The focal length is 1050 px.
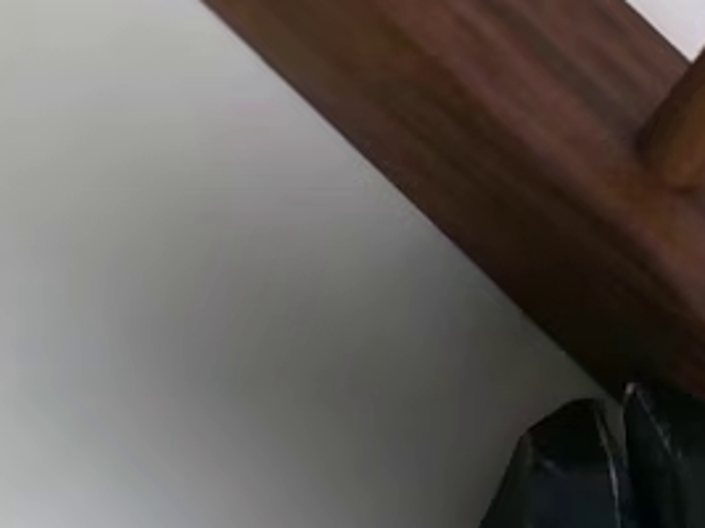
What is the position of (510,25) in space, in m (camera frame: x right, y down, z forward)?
(0.015, -0.022, 0.098)

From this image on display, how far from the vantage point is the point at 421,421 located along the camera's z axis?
0.10 metres

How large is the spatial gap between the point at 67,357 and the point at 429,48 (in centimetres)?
4.3

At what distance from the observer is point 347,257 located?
108 mm

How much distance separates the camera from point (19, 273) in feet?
0.33

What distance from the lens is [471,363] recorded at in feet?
0.34

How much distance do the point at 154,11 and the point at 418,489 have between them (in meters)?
0.06

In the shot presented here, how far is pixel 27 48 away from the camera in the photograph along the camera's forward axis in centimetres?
11.3

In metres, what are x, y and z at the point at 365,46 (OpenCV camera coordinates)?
(0.002, -0.021, 0.103)

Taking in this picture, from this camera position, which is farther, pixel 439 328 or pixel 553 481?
pixel 439 328

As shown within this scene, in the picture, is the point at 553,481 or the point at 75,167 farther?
the point at 75,167

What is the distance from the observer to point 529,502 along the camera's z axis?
7.1cm

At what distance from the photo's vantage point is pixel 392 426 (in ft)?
0.33

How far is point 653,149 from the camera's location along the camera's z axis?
9.2 centimetres

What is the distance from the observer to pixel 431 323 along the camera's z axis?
107 mm

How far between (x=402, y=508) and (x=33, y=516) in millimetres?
32

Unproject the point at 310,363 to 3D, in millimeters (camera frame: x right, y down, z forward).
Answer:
(-4, 10, 101)

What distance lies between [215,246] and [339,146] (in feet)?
0.06

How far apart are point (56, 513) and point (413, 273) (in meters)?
0.04

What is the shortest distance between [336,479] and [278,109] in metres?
0.04
